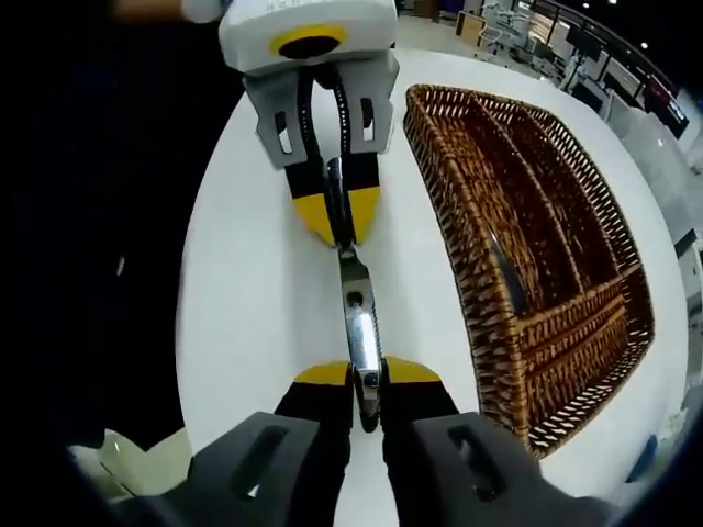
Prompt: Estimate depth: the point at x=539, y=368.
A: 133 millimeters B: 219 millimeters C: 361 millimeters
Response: A

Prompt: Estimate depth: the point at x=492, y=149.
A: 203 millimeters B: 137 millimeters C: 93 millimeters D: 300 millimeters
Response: A

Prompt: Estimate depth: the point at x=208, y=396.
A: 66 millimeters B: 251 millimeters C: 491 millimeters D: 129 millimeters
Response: D

